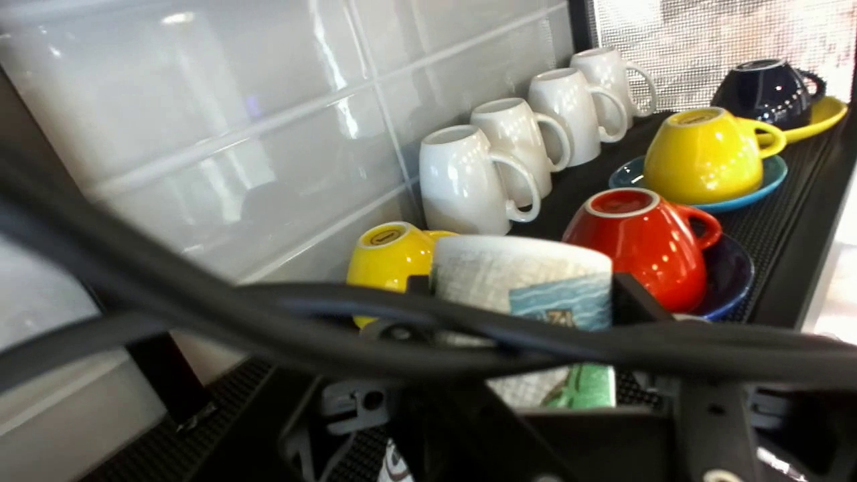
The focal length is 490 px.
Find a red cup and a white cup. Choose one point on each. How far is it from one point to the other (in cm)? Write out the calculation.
Red cup: pixel (626, 225), depth ≈ 29.3 cm
White cup: pixel (469, 206), depth ≈ 45.4 cm
Gap in the image plane ≈ 8.5 cm
Depth gap = 45.4 - 29.3 = 16.1 cm
Total distance = √(gap in the image plane² + depth gap²) = √(8.5² + 16.1²) = 18.2 cm
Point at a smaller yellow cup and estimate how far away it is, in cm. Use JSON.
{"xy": [704, 156], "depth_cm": 39.0}
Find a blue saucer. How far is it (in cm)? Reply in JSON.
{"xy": [626, 178], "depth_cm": 45.4}
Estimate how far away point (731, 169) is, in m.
0.386
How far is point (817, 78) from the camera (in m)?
0.504
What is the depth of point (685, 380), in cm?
9.6
